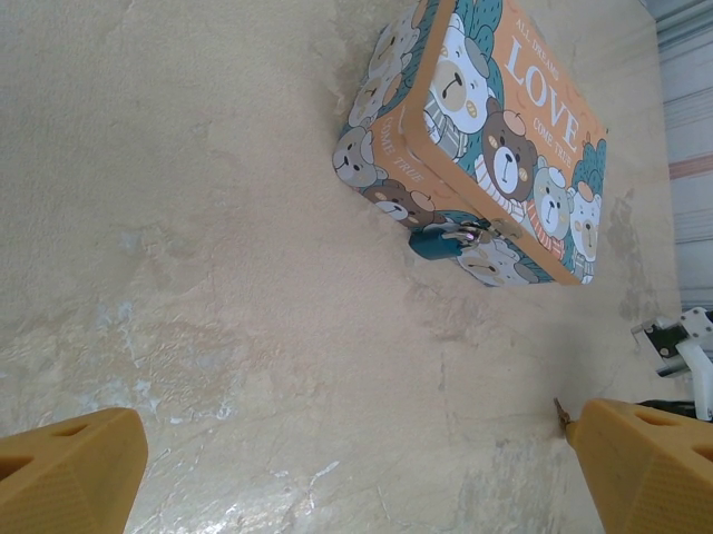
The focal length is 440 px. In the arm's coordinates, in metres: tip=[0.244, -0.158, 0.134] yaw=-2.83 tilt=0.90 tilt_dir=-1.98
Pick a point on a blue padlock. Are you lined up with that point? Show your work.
Blue padlock: at (437, 240)
Going straight down, the gripper lands at: (175, 381)
Gap right in the image ≈ 0.143 m
Gap up in the image ≈ 0.079 m
Image right, in the arm's axes = (cos(yaw), sin(yaw)) = (cos(-2.83), sin(-2.83)) = (-0.952, -0.307)
Image up, in the arm's axes = (-sin(yaw), cos(yaw)) = (0.307, -0.952)
Move = gap right × image right + gap up × image up = 0.143 × (-0.952, -0.307) + 0.079 × (0.307, -0.952) = (-0.112, -0.119) m
Goal = tip + move = (0.244, -0.158) + (-0.112, -0.119) = (0.132, -0.277) m
Length of the move = √((-0.112)² + (-0.119)²) = 0.163 m
Lined up (within 0.02 m)? 0.163 ≥ 0.02, so no
